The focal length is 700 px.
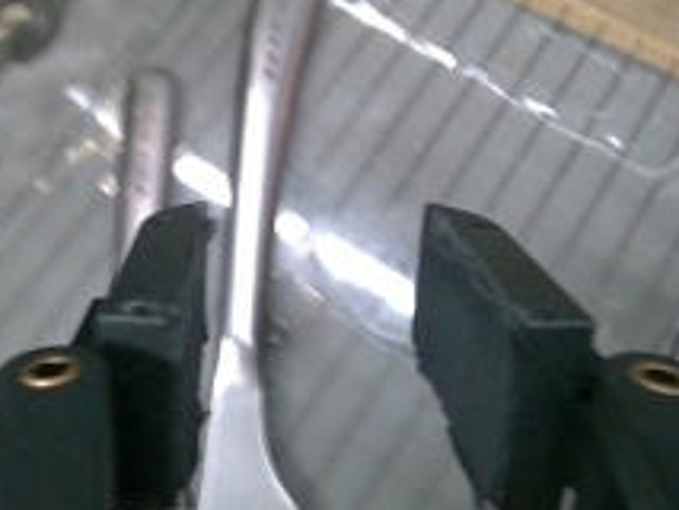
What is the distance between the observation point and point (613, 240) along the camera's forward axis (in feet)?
0.58

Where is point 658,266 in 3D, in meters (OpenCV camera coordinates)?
(0.074, 0.002, 0.175)

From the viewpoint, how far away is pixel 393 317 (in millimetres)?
167

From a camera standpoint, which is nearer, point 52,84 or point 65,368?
point 65,368

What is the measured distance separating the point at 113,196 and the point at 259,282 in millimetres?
44

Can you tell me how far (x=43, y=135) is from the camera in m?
0.17

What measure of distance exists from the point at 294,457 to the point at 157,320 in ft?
0.32

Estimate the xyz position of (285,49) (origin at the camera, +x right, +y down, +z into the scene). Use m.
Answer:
(-0.015, -0.056, 0.184)

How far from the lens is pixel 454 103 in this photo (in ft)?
0.60

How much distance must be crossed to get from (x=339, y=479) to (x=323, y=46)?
110 millimetres

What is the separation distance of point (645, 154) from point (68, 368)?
0.523 ft

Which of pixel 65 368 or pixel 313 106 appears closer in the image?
pixel 65 368

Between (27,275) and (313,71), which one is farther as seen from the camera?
(313,71)

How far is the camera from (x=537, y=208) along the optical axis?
0.18 m

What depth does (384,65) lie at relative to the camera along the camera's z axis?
0.607 feet

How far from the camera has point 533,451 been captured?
0.250 feet

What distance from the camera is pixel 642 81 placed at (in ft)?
0.62
